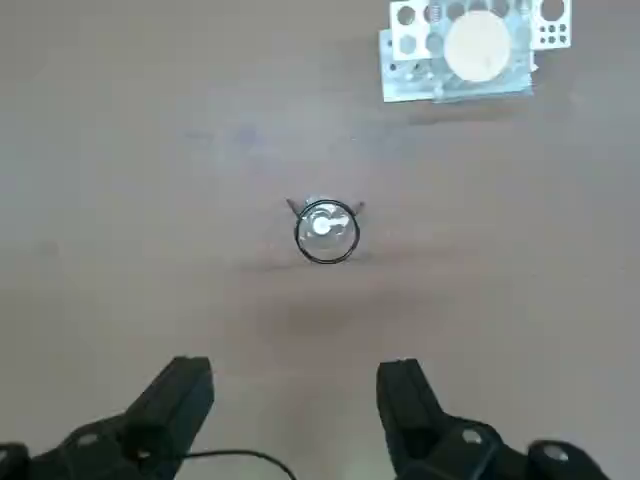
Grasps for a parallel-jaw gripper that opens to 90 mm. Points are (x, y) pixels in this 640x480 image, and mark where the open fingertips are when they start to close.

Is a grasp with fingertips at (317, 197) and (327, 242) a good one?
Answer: Yes

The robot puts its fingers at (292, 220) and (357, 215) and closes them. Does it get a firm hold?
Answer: Yes

